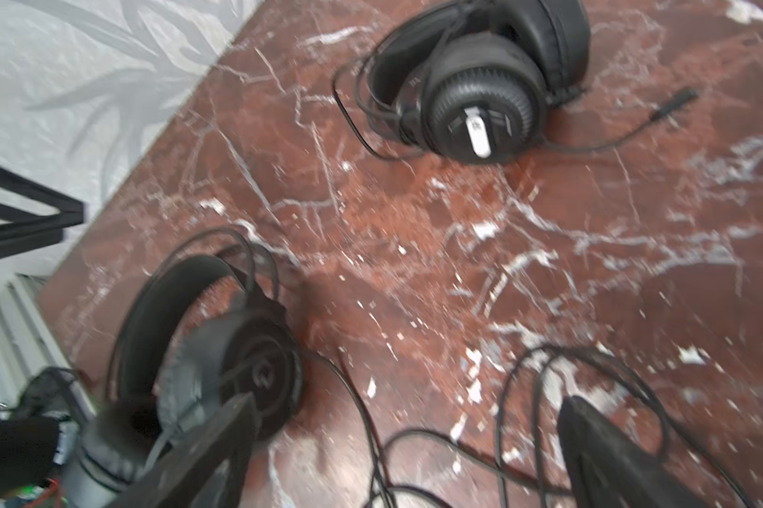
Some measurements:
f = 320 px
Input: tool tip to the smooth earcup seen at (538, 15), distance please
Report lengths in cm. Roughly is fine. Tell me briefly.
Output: Something like 26 centimeters.
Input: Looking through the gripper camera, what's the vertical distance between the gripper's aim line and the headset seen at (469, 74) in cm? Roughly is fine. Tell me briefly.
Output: Should be 8 centimeters up.
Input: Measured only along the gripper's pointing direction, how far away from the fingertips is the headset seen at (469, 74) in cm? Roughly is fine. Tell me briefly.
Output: Roughly 19 centimeters ahead of the tips.
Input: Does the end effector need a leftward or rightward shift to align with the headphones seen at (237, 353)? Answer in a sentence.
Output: I'd say left.
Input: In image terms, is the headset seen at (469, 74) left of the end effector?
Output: no
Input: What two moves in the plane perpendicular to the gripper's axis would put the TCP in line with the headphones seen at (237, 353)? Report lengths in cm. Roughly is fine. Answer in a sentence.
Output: It's 11 centimeters left and 9 centimeters down in the gripper's frame.
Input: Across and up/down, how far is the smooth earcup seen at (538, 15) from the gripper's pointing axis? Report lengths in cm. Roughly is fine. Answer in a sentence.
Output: It's 10 centimeters right and 11 centimeters up.
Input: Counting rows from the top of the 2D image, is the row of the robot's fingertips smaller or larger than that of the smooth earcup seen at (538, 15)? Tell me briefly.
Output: The row number is larger for the robot's fingertips.
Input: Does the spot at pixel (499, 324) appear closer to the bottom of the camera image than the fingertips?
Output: No.
